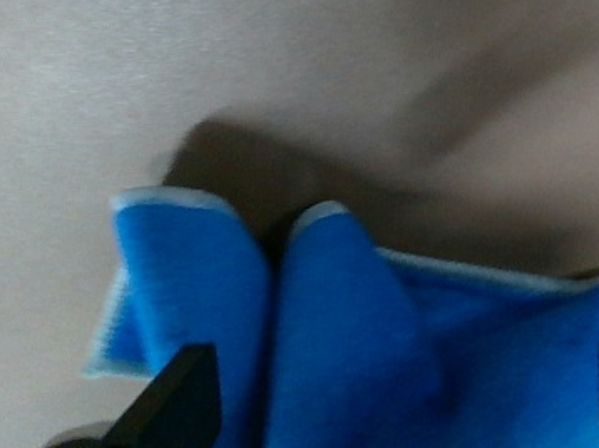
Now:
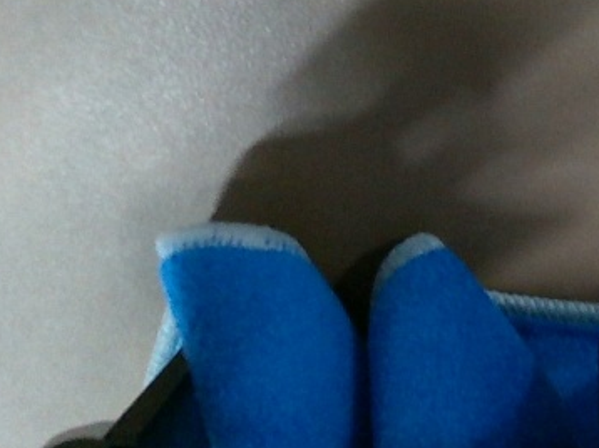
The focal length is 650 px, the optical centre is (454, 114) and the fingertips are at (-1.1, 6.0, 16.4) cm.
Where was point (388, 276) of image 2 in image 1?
[298, 232]
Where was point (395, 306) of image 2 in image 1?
[301, 256]
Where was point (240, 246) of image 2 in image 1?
[176, 205]
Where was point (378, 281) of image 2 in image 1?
[291, 236]
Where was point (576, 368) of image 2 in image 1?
[451, 314]
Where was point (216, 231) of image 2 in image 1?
[158, 192]
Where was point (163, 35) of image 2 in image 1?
[139, 27]
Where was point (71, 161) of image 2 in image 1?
[55, 123]
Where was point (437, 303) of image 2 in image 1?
[335, 256]
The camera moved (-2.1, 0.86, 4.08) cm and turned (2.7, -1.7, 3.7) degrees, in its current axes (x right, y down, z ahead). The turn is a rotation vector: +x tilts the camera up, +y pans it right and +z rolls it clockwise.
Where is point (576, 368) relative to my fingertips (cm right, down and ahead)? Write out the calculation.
In image 1: (451, 314)
Lens distortion: small
Without the rotation = (451, 314) rotated by (-2.7, 1.7, -3.7) degrees = (485, 347)
Parallax in x = 485 - 576 = -91 px
Pixels from centre = 485 - 454 = 31 px
Depth = (focal length * move right - pixels from centre * move ahead) / parallax = (650 * (-2.1) - 31 * 4.08) / (-91) = (-1365 - 126.48) / (-91) = -1491.48 / (-91) = 16.4 cm
Right of the camera = (x - centre x) * depth / focal length = (576 - 454) * 16.4 / 650 = 3.1 cm
Down from the camera = (y - centre y) * depth / focal length = (368 - 114) * 16.4 / 650 = 6.4 cm
Offset = (right, down, depth) - fingertips = (3.1, 6.4, 16.4) - (-1.1, 6.0, 16.4) = (4.2, 0.4, 0.0) cm
Between the fingers? maybe
